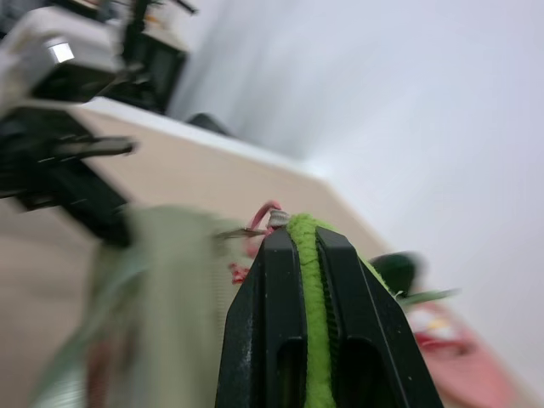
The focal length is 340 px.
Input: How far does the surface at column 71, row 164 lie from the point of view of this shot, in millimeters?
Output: 199 mm
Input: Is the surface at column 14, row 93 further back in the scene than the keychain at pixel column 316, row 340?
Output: yes
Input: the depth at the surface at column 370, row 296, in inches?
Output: 2.6 in
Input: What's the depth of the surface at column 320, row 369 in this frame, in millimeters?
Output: 62 mm
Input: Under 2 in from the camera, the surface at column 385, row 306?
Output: no
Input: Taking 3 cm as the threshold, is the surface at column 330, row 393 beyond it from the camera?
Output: yes
